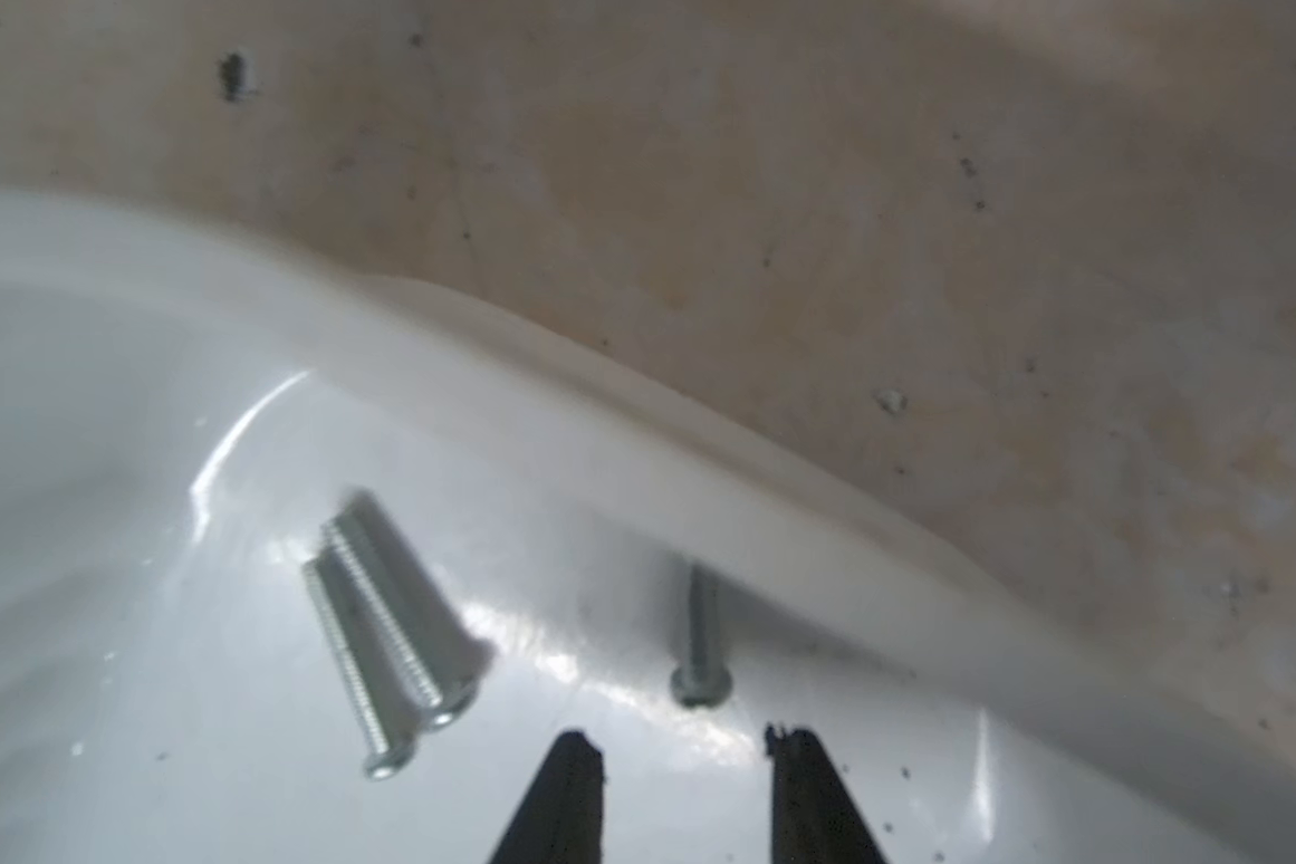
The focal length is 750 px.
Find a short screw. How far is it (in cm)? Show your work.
Pixel: (441, 684)
Edge pixels: (345, 507), (458, 715)
Size in the image = √((458 − 345)² + (715 − 507)²) = 237 px
Physical size ≈ 3.6 cm
Distance from the camera = focal length × physical size ÷ size in the image = 750 × 3.6 ÷ 237 = 11.4 cm
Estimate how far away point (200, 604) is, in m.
0.12
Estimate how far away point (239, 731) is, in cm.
12.0
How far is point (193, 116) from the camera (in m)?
0.11
